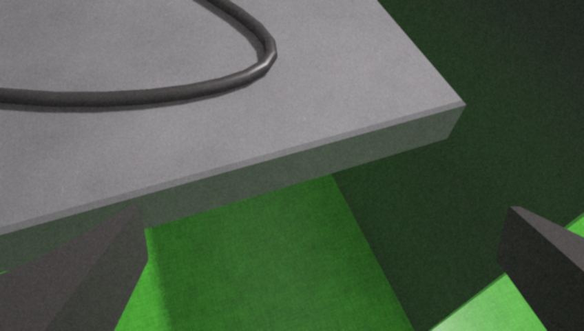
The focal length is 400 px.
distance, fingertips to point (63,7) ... 8.0in.
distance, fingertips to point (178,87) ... 4.2in.
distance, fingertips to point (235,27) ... 5.8in.
